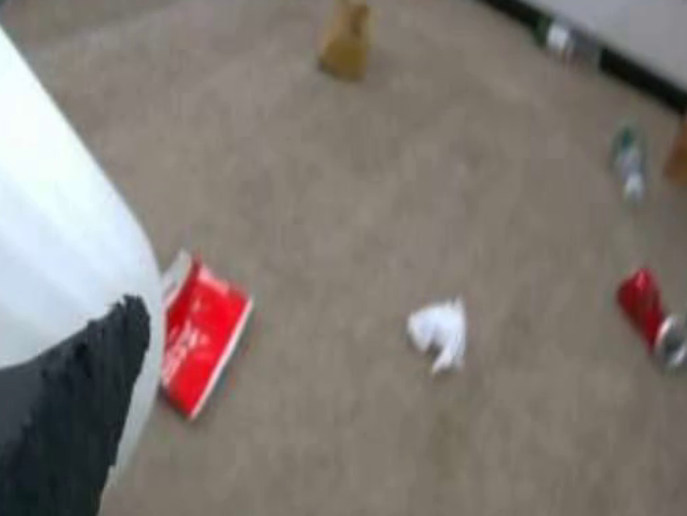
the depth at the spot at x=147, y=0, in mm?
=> around 1365 mm
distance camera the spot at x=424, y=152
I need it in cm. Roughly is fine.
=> around 122 cm
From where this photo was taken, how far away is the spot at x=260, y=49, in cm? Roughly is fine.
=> around 133 cm
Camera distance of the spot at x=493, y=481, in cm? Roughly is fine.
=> around 74 cm
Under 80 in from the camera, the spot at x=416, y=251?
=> yes
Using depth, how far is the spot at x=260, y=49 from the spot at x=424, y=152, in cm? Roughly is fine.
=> around 37 cm
